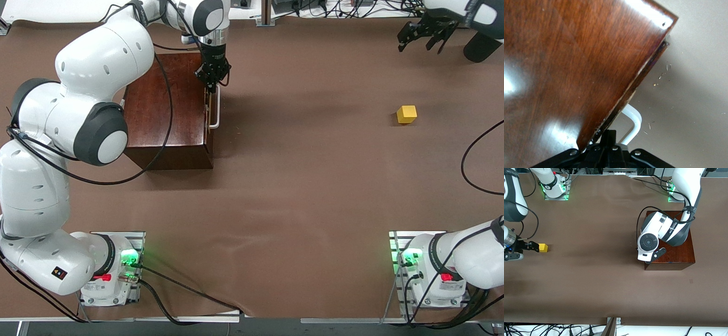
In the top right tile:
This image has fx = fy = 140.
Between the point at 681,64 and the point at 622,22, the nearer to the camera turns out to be the point at 622,22.
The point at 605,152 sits 111 mm from the camera.
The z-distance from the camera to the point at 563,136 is 119 mm.
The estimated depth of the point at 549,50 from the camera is 96 mm.
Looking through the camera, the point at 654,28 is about 72 mm away.
